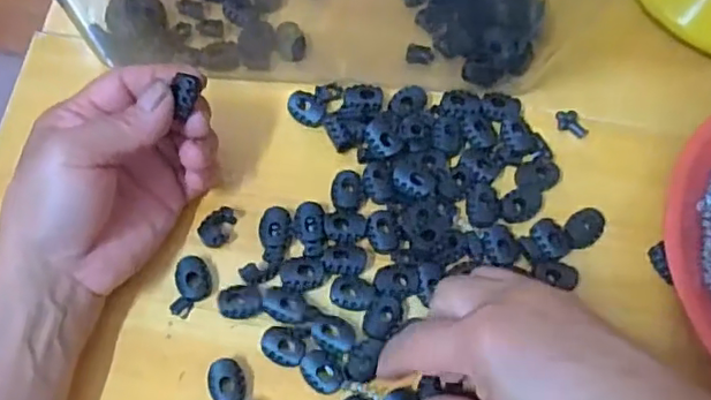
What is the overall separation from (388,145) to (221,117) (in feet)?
0.310

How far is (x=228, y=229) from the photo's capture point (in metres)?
0.346

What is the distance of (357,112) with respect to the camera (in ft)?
1.227

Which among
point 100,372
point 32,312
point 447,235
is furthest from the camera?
point 447,235

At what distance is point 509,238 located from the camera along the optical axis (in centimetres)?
35.5

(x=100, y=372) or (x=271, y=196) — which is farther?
(x=271, y=196)

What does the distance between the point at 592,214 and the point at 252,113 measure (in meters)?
0.191

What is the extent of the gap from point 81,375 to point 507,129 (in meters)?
0.255

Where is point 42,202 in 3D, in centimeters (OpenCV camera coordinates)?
(-13.1, 0.1, 27.3)

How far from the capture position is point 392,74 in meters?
0.391

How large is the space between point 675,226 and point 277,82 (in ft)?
0.724

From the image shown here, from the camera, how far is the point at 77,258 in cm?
28.7

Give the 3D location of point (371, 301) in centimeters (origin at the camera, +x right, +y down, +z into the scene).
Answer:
(0.8, 5.0, 33.3)

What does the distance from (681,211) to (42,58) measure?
1.178 ft

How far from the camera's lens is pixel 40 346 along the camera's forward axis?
10.92 inches

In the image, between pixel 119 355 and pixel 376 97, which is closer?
pixel 119 355

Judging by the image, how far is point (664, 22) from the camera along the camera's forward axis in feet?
1.378

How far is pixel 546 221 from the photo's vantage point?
361 mm

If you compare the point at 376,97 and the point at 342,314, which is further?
the point at 376,97

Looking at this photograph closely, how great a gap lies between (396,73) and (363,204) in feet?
0.278

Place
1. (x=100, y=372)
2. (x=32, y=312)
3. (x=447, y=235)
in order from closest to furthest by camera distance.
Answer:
(x=32, y=312), (x=100, y=372), (x=447, y=235)

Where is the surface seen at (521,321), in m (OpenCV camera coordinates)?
(0.060, 0.044, 0.250)

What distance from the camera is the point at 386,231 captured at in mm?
349
